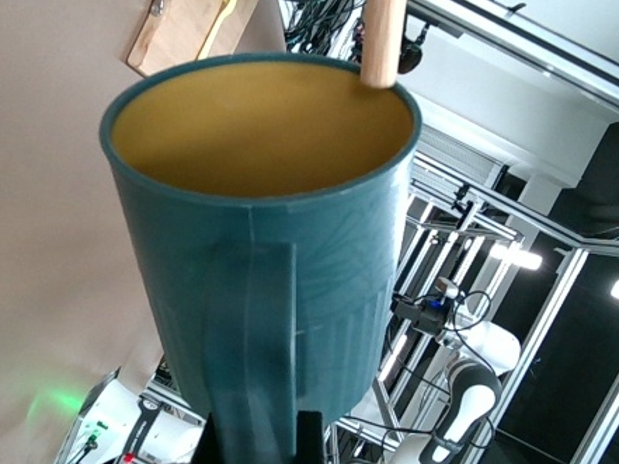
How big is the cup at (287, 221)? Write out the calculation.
Real span ≈ 10.6 cm
Edges: (238, 56), (345, 411)
Span in pixels = √((345 − 238)² + (411 − 56)²) = 371 px
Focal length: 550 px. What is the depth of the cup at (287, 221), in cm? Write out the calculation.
Depth = focal length × real span / span in pixels = 550 × 10.6 / 371 = 15.7 cm
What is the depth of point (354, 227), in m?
0.112
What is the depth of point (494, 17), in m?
0.722
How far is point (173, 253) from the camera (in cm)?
11.8
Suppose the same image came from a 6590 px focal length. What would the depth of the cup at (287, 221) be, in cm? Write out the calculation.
Depth = focal length × real span / span in pixels = 6590 × 10.6 / 371 = 188.3 cm
